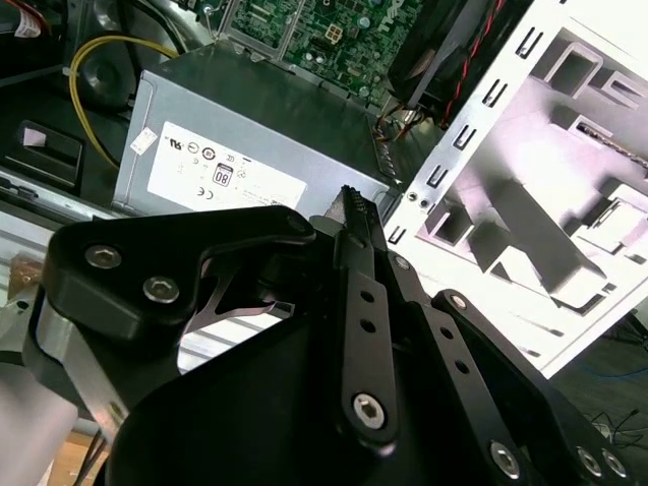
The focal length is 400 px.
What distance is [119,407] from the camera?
65 millimetres

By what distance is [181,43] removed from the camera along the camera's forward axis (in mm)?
301

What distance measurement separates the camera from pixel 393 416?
0.066 meters

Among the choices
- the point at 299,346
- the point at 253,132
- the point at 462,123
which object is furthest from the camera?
the point at 253,132

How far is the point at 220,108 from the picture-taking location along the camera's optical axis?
0.195m

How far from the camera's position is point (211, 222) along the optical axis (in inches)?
3.95

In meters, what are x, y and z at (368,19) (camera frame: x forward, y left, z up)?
(0.288, -0.032, 0.162)

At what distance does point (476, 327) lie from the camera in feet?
0.353

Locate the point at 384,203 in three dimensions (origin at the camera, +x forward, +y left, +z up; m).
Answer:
(0.218, -0.032, 0.021)

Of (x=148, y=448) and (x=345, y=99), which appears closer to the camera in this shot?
(x=148, y=448)

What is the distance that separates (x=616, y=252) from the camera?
398mm

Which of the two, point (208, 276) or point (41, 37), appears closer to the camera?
point (208, 276)

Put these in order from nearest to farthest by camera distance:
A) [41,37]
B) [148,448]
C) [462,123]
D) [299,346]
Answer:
[148,448], [299,346], [462,123], [41,37]

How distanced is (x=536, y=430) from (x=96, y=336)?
92mm

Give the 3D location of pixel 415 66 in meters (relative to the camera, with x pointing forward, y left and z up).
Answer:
(0.237, -0.054, 0.104)

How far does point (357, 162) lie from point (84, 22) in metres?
0.258

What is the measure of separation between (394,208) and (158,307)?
15.7 centimetres

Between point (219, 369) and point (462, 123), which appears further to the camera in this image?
point (462, 123)

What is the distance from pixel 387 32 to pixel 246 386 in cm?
30.0

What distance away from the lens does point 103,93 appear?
33.7cm

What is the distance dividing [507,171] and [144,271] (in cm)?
36.1

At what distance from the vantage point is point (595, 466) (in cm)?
7.6

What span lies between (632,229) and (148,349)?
17.71 inches
